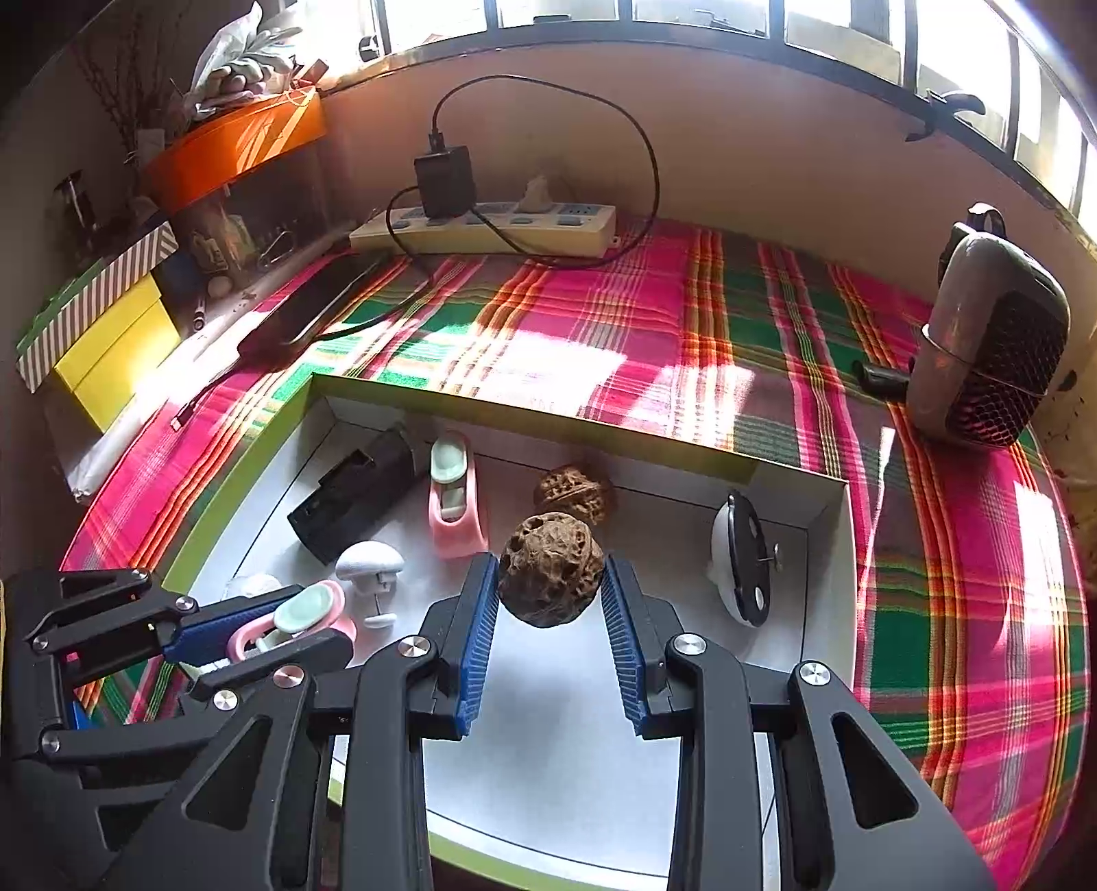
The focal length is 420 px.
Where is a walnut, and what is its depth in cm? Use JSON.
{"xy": [550, 564], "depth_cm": 10.5}
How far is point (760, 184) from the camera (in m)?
0.304
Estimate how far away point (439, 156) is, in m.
0.290
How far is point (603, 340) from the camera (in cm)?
23.9
